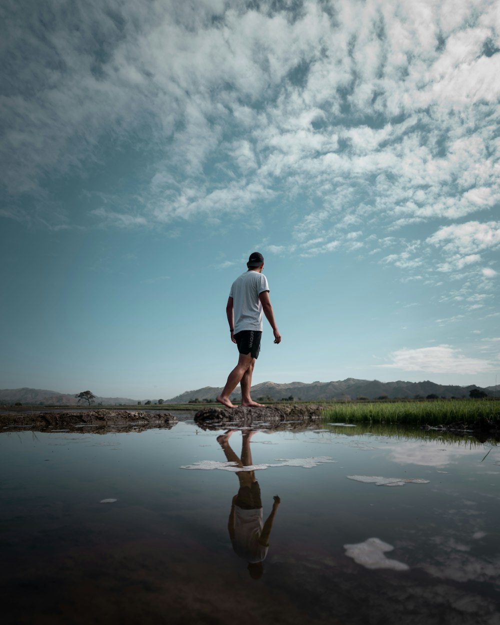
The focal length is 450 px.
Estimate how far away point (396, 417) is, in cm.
456.2
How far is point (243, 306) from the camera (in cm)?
487.1
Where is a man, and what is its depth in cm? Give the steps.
Location: (248, 327)
Endpoints: (234, 407), (257, 252)
Size in pixels = √((257 − 234)² + (407 − 252)²) = 157 px
Actual size ≈ 169.0 cm
Distance from the camera = focal length × actual size / size in pixels = 450 × 169.0 / 157 = 484.4 cm
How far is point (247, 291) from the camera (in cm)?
486.8
